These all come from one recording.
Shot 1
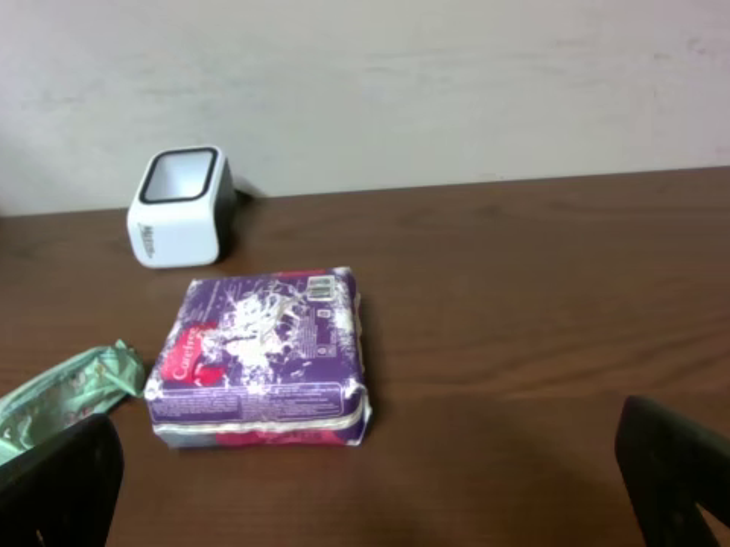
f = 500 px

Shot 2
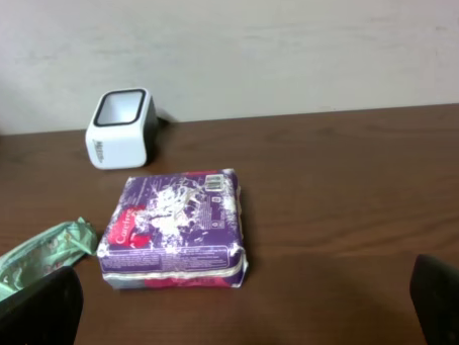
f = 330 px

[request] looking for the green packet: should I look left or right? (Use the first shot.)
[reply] left
